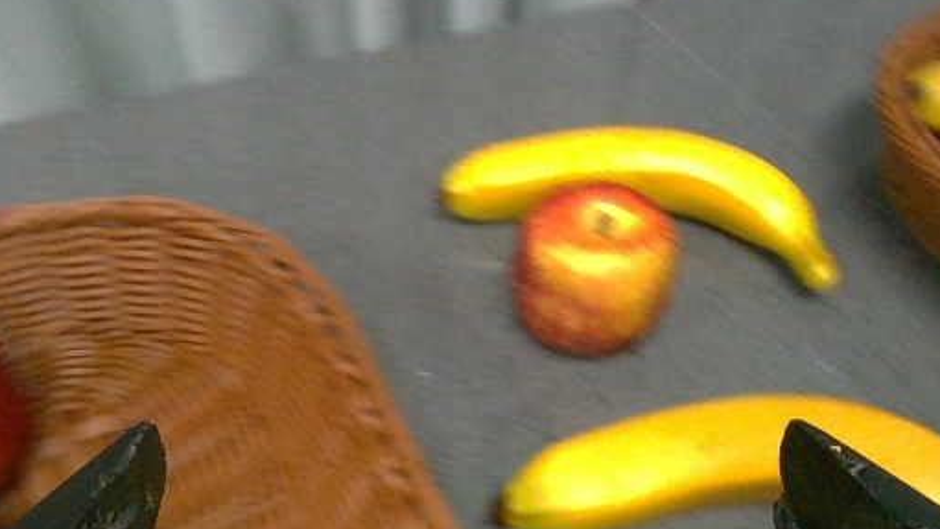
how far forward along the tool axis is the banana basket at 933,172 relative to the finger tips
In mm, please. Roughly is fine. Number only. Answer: 229
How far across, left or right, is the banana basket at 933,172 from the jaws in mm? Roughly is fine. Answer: right: 233
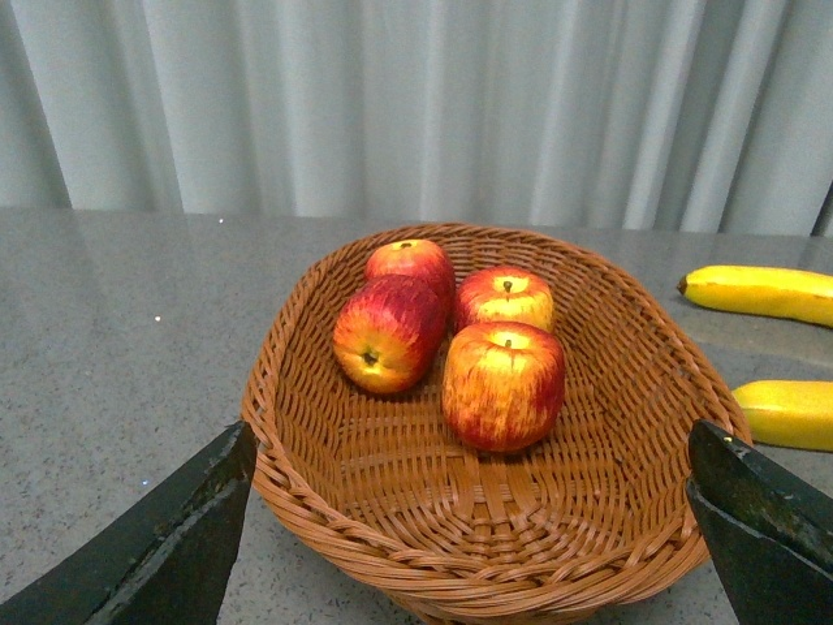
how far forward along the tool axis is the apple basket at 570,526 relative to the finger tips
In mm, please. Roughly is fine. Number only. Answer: 86
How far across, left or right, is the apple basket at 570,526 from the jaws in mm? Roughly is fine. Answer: right: 65
